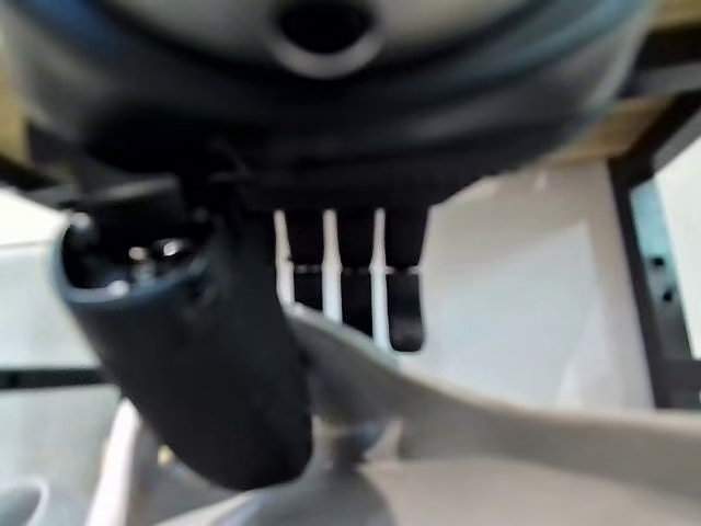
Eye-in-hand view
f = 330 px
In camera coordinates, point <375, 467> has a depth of 4 inches.
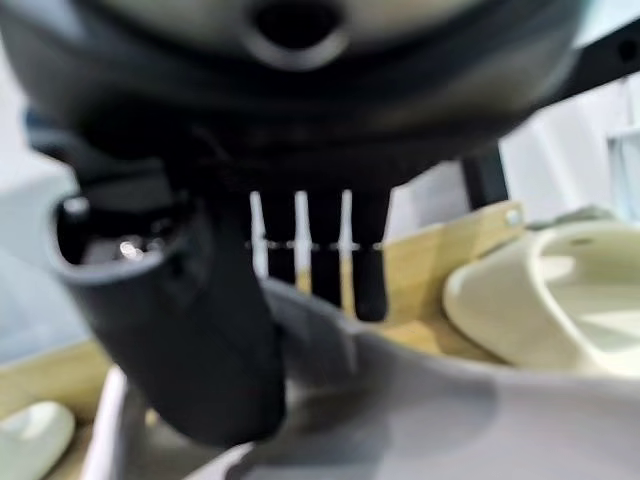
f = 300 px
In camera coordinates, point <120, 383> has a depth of 3 inches.
